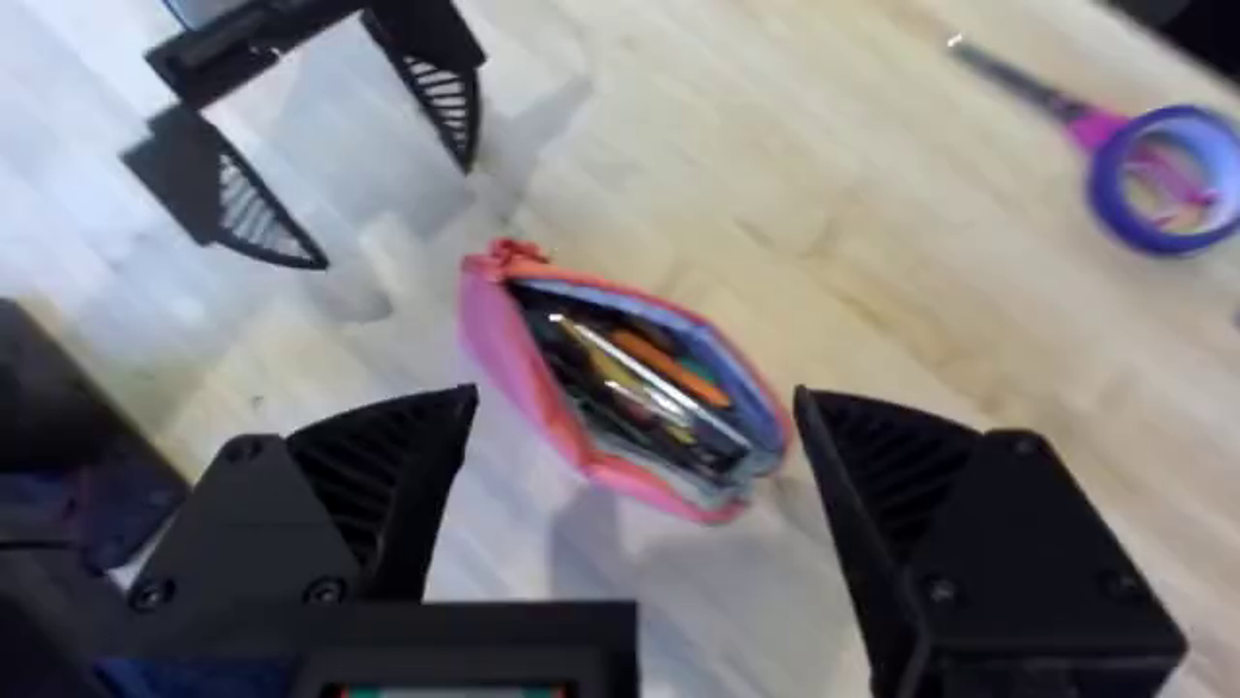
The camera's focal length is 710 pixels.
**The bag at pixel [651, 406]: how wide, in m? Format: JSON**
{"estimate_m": 0.101}

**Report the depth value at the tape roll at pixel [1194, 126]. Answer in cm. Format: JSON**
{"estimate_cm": 47.0}

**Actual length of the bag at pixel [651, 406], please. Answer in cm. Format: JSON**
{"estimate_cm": 21.1}

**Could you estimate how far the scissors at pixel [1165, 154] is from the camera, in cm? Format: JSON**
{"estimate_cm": 48.9}

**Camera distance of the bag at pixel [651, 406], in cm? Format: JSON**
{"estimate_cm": 42.9}

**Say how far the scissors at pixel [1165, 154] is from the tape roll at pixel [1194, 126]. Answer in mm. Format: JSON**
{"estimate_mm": 23}

